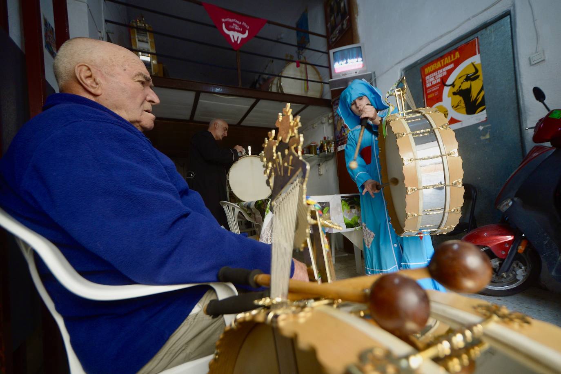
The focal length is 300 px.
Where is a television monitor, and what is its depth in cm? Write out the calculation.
Location: (347, 61)
Opposite edges: (331, 70), (363, 51)
Span in pixels = √((363 - 331)² + (70 - 51)²) = 37 px
Actual span ≈ 39.5 cm
Depth = focal length · actual span / span in pixels = 300 · 39.5 / 37 = 320.3 cm
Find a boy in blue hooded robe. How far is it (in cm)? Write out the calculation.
Location: (372, 197)
Opposite edges: (350, 85), (424, 288)
Span in pixels = √((424 - 350)² + (288 - 85)²) = 216 px
Actual span ≈ 131.5 cm
Depth = focal length · actual span / span in pixels = 300 · 131.5 / 216 = 182.6 cm
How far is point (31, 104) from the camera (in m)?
1.258
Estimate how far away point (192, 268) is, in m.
0.741
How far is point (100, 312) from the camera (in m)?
0.761
